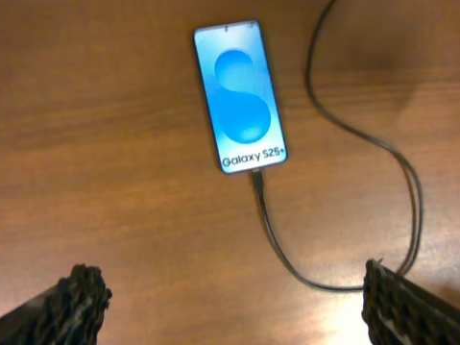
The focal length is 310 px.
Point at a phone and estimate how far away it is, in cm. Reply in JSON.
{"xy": [232, 62], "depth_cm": 34.5}
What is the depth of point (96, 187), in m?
0.324
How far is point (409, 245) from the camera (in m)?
0.373
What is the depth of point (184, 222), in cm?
33.6
